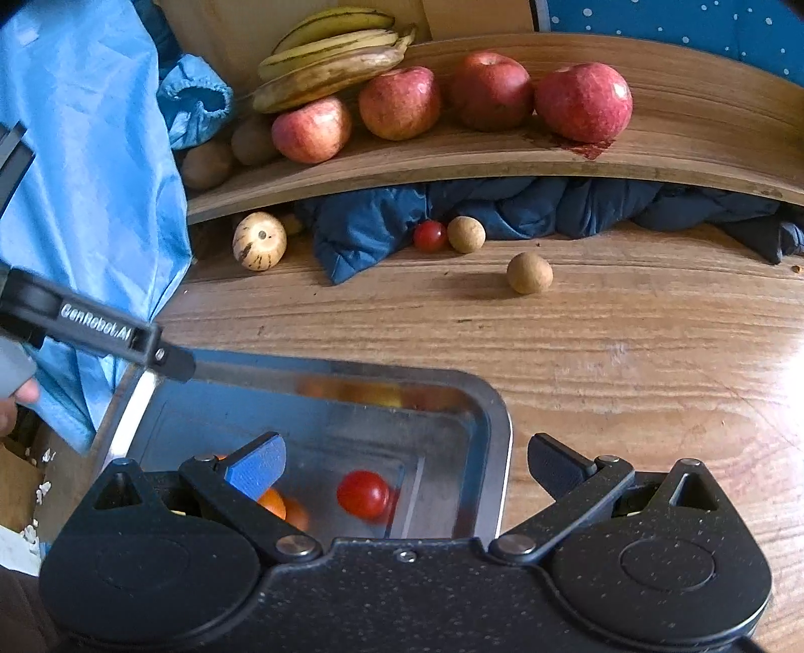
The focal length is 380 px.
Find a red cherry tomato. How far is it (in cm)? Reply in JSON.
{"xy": [364, 493], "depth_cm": 17.1}
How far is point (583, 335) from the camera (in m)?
0.207
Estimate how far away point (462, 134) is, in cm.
25.0
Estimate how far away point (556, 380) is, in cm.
19.7
